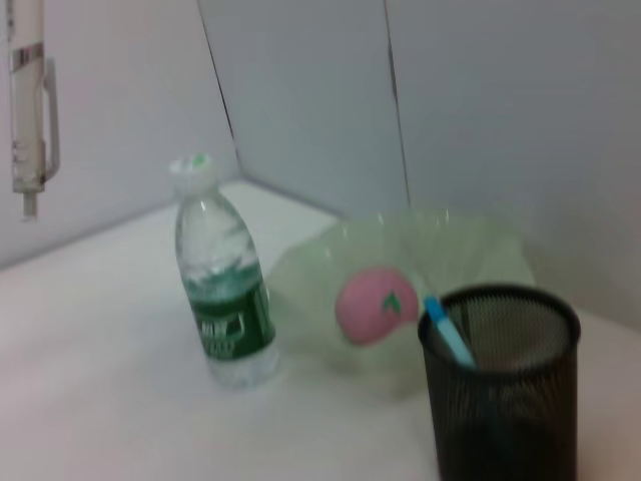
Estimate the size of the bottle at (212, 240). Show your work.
Real span ≈ 18.4 cm
Edge pixels: (192, 157), (249, 385)
Span in the image = √((249 − 192)² + (385 − 157)²) = 235 px
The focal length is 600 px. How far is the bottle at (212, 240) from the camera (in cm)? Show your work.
Distance = focal length × real span / span in the image = 600 × 18.4 / 235 = 47.0 cm
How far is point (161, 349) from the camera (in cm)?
55.5
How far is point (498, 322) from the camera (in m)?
0.366
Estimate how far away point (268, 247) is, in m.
0.710
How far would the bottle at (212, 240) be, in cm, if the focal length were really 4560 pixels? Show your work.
Distance = focal length × real span / span in the image = 4560 × 18.4 / 235 = 357.0 cm
